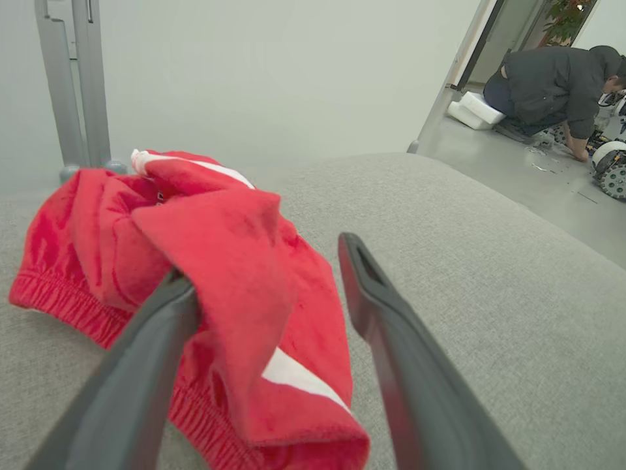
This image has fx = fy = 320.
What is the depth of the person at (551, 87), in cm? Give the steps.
Real size ≈ 71.3 cm
Opposite edges: (504, 57), (596, 116)
Apparent size = √((596 − 504)² + (116 − 57)²) = 109 px
Depth = focal length × real size / apparent size = 320 × 71.3 / 109 = 209.3 cm
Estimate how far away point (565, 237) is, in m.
0.426
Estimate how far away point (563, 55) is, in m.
2.012
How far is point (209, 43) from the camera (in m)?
0.553
